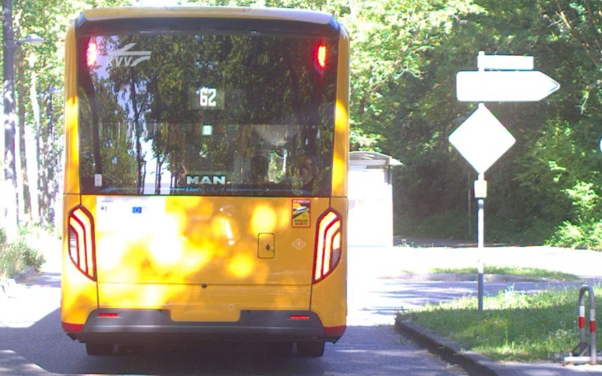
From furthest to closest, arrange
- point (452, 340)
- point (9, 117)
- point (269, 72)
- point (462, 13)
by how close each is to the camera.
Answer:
point (462, 13)
point (9, 117)
point (452, 340)
point (269, 72)

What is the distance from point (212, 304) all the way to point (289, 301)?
0.65 metres

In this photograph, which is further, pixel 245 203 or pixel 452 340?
pixel 452 340

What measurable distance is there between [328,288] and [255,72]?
1.93 meters

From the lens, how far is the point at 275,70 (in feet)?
59.0

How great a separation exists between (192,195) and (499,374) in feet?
10.5

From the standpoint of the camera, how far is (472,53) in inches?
2581

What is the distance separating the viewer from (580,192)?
63.1m

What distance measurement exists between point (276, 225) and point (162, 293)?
3.72 feet

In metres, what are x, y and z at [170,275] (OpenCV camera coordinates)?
(-1.11, 0.74, 17.86)

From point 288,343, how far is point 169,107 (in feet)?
7.55

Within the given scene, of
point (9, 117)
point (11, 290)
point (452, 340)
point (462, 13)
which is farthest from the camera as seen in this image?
point (462, 13)

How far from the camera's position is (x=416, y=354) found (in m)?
22.0

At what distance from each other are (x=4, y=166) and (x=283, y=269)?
111ft

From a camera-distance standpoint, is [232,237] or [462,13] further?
[462,13]

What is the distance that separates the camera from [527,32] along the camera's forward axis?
63.7m

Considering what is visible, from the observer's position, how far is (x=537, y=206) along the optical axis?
70.6m

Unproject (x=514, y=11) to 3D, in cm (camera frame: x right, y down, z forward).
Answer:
(613, -502, 6063)

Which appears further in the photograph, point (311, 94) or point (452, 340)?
point (452, 340)

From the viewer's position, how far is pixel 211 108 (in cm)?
1793

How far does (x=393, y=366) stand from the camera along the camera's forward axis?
20.5 metres

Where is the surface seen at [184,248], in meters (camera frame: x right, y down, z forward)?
(-0.99, 0.51, 17.85)

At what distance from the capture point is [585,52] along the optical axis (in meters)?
65.5
